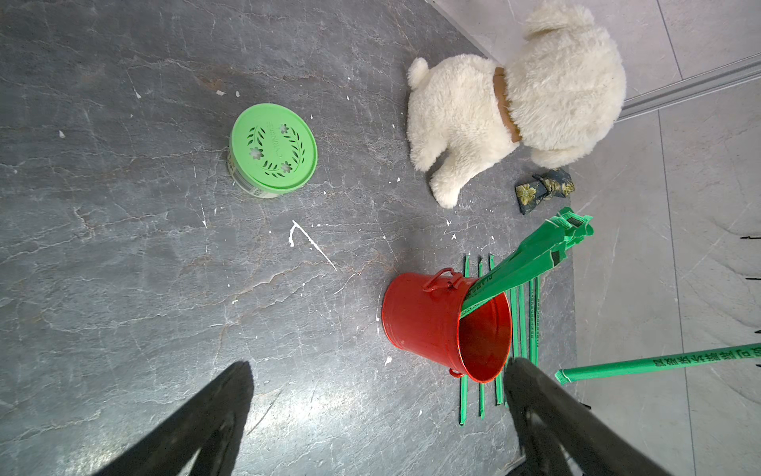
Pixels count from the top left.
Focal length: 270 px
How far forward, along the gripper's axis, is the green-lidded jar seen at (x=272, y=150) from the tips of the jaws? 15.4 centimetres
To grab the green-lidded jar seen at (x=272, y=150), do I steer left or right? Left
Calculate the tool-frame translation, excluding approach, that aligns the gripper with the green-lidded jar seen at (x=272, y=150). 8.5 centimetres left, then 4.3 centimetres up
